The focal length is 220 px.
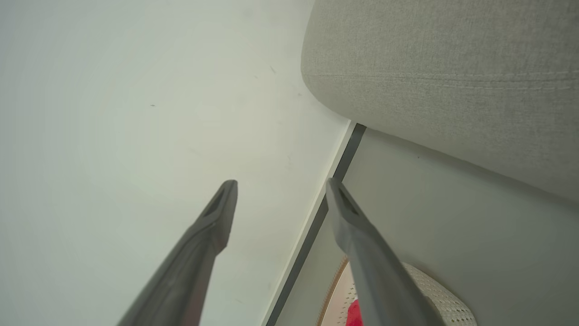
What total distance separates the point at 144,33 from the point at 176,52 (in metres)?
0.070

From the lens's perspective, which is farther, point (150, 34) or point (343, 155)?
point (343, 155)

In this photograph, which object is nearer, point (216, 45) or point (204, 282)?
point (204, 282)

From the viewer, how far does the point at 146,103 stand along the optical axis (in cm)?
52.0

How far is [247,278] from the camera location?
81.1 centimetres

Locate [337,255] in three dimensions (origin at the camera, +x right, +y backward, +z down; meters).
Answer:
(0.148, -0.687, 0.230)

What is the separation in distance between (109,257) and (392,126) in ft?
2.633

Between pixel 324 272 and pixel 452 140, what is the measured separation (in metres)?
0.605

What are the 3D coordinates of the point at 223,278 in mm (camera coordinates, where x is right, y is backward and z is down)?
(-233, -779, 341)

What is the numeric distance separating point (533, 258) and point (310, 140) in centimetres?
53.1

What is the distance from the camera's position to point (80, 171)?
531mm

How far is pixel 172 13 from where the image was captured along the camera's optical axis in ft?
1.536

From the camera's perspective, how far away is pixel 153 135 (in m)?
0.550

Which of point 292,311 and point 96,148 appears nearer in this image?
point 96,148

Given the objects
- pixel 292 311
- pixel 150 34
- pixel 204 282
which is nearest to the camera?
pixel 204 282

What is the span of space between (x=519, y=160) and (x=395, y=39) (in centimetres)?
15.5

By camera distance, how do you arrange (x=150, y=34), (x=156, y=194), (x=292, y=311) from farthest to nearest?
(x=292, y=311), (x=156, y=194), (x=150, y=34)

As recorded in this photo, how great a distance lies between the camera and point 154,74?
50.2 centimetres

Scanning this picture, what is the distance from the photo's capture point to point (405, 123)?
268 mm

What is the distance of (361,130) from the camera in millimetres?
692

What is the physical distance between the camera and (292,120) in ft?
2.091

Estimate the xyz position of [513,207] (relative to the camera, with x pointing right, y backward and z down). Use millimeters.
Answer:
(369, -352, 43)

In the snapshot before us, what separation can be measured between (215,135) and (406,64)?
491 mm
